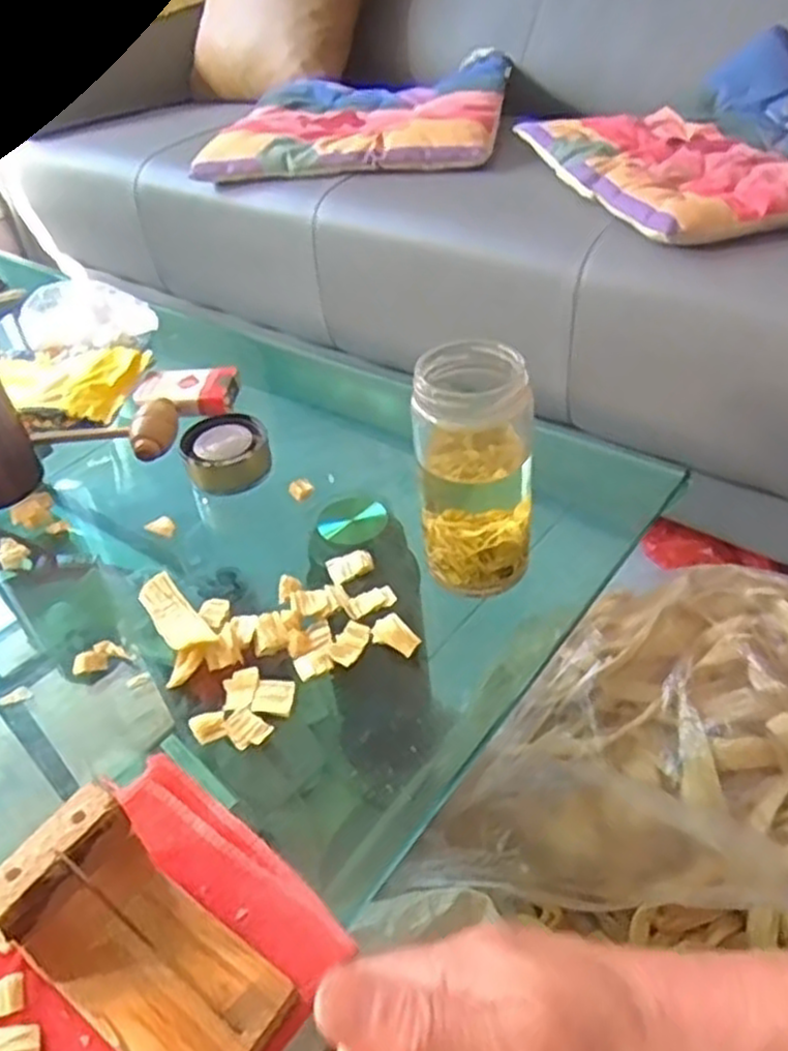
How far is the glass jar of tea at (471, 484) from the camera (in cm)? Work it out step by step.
Edges: (471, 341), (471, 596)
Actual size ≈ 15.6 cm
Size in pixels = 596 − 341 = 255 px
Focal length ≈ 790 px
Distance = focal length × actual size / size in pixels = 790 × 15.6 / 255 = 48.3 cm
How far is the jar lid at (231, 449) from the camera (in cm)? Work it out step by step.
Edges: (181, 454), (271, 454)
Actual size ≈ 7.2 cm
Size in pixels = 271 − 181 = 90 px
Distance = focal length × actual size / size in pixels = 790 × 7.2 / 90 = 63.2 cm
